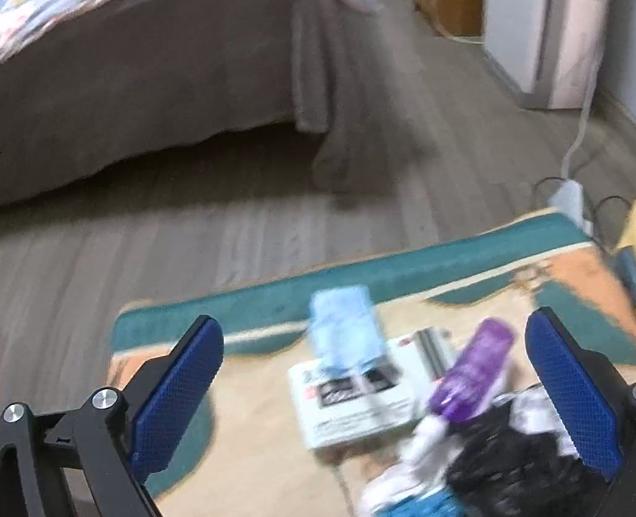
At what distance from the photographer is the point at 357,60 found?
29.13 inches

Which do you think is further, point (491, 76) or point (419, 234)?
point (491, 76)

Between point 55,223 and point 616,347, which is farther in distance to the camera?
point 55,223

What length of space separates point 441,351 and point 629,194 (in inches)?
29.48

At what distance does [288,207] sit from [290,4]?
402 mm

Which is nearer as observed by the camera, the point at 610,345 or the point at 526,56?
the point at 610,345

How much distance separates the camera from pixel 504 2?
2.733 feet

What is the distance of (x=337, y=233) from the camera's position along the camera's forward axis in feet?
2.368

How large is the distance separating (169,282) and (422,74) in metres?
0.990

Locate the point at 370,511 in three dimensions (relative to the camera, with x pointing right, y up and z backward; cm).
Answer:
(2.8, -17.9, -22.3)

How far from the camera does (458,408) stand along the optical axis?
233 millimetres

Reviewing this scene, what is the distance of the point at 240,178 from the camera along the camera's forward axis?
0.870 metres

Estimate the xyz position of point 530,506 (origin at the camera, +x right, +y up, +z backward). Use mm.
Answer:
(102, -137, -146)

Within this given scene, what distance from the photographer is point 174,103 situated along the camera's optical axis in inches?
27.46

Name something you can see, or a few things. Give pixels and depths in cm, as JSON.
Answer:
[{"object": "white printed booklet", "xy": [352, 399], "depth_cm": 27.6}, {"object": "light blue packet", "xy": [341, 328], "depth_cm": 29.4}, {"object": "cloth", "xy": [276, 499], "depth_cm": 25.1}, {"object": "purple bottle", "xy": [472, 370], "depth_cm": 24.6}, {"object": "crumpled black plastic bag", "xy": [516, 475], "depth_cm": 16.3}]

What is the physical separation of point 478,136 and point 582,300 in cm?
67.9

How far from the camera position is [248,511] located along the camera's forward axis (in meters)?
0.246

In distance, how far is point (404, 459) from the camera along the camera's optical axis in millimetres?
252
